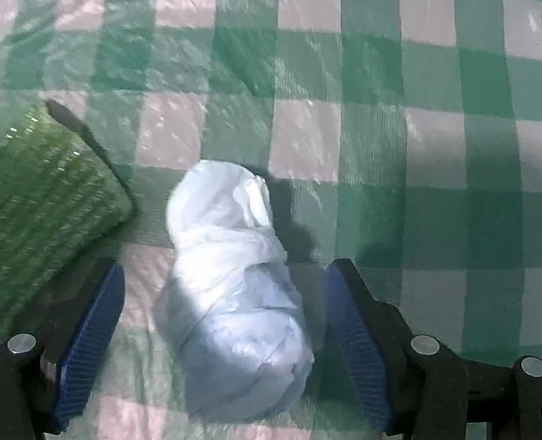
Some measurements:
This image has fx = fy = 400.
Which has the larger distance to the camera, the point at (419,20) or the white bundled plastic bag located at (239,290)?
The point at (419,20).
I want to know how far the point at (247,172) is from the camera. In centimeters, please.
14.5cm.
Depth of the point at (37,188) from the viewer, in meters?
0.155m.
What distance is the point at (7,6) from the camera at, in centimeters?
16.8cm.
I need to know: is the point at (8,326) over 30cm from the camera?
No.
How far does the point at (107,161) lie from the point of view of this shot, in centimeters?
16.6cm.
